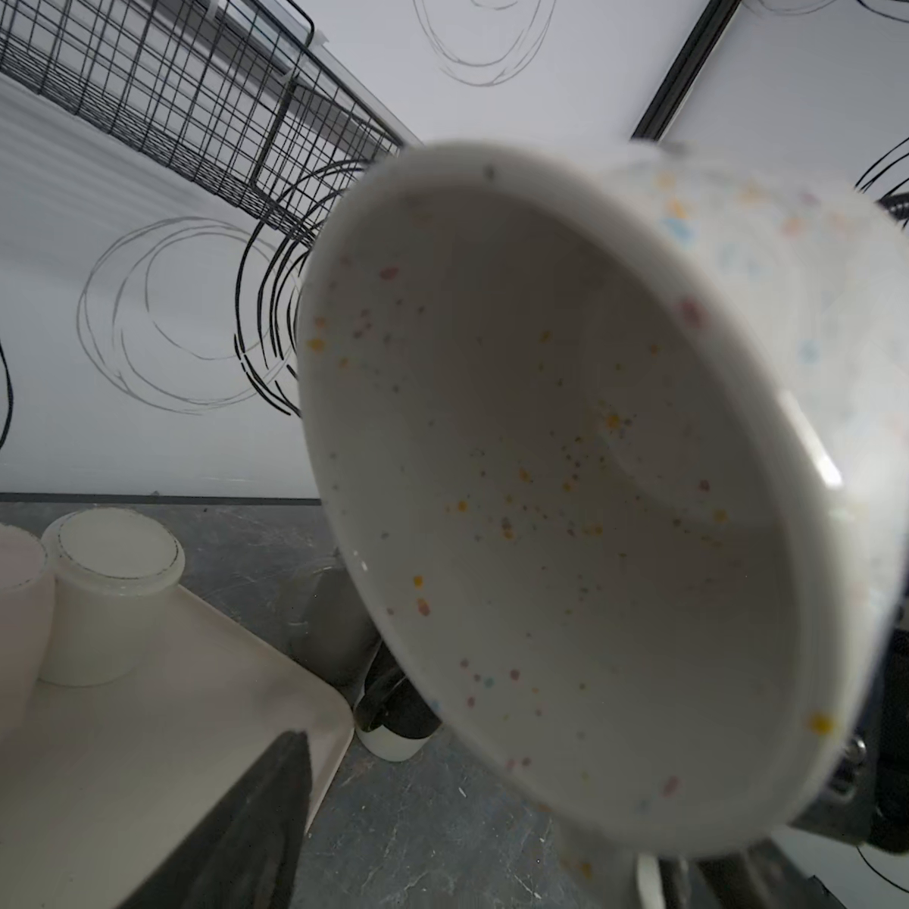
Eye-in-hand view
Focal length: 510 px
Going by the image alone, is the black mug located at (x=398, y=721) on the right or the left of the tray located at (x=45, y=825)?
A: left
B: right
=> B
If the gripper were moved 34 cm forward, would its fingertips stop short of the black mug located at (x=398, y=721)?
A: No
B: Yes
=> A
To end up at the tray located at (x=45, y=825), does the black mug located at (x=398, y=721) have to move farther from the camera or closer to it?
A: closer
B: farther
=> A
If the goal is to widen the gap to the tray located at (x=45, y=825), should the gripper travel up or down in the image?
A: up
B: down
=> A
